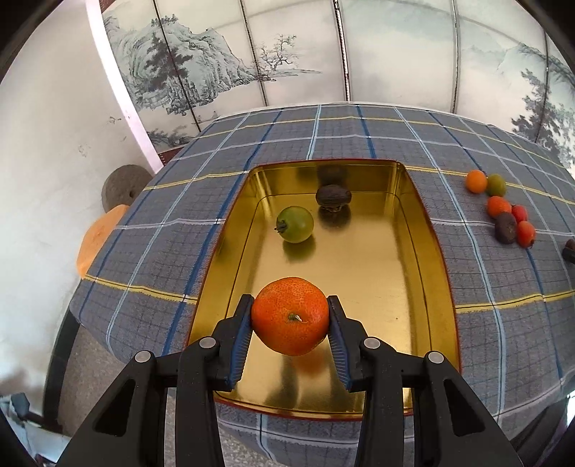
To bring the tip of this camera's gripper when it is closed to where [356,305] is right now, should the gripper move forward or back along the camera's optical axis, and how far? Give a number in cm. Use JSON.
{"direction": "forward", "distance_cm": 4.2}

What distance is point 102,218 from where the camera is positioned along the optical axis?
0.689 m

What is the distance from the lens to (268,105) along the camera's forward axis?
1.023 meters

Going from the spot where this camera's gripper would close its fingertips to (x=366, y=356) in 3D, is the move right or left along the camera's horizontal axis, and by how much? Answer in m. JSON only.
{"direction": "right", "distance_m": 0.029}

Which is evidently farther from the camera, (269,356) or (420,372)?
(269,356)

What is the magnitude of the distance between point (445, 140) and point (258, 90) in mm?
1001

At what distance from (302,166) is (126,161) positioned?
1.644 metres

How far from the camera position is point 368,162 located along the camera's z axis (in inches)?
8.61

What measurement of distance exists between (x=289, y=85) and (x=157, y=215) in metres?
0.930

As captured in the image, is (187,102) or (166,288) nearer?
(166,288)

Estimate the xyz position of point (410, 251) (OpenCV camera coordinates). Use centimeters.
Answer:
(12.0, 0.7, 19.3)

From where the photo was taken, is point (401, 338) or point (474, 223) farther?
point (474, 223)

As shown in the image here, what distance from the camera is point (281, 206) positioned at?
263 millimetres

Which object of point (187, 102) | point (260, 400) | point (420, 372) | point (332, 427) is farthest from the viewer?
point (187, 102)

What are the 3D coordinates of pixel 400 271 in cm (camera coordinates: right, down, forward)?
(10.2, 2.5, 18.4)

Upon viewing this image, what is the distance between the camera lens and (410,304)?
0.162m

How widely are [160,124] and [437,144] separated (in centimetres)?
160.1

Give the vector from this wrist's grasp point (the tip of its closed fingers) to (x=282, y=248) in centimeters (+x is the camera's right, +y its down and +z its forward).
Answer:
(-0.6, -3.0, 9.3)

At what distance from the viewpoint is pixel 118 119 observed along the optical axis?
104.8cm

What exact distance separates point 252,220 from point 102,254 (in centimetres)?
28.2

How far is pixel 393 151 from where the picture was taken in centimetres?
31.2

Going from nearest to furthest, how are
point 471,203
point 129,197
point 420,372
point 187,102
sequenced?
point 420,372, point 471,203, point 187,102, point 129,197

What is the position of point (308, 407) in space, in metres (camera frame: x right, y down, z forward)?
(0.015, 0.118, 0.127)

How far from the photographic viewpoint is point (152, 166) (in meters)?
1.480

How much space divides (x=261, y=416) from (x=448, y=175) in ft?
1.214

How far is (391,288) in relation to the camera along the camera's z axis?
0.175 m

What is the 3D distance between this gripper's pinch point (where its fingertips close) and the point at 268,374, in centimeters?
7.0
